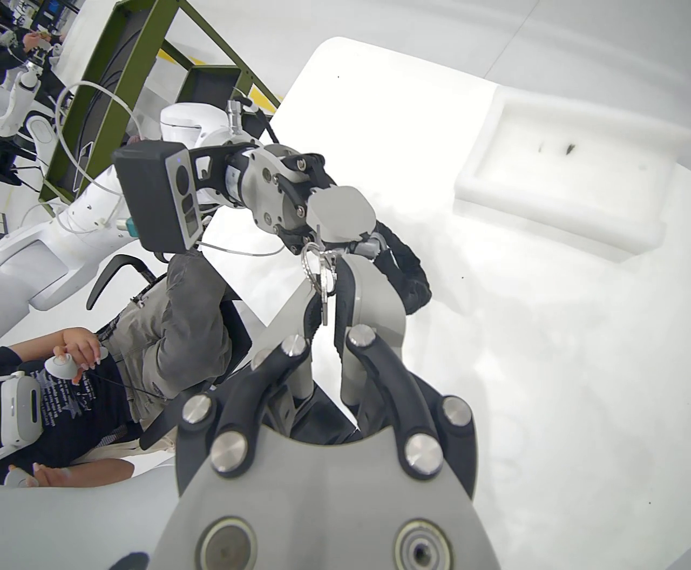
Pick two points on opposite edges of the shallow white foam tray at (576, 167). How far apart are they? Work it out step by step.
True size ≈ 16.4 cm
Opposite edges: (554, 226), (592, 103)
Apparent size = √((592 - 554)² + (226 - 103)²) = 129 px
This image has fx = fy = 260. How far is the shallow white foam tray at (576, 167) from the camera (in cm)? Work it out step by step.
Distance from the camera = focal length · true size / apparent size = 260 · 16.4 / 129 = 33.1 cm
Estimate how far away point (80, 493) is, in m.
0.232
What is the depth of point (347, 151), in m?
0.507
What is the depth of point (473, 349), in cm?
37.9
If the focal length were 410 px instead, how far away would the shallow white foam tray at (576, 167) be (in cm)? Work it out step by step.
Distance from the camera = focal length · true size / apparent size = 410 · 16.4 / 129 = 52.1 cm
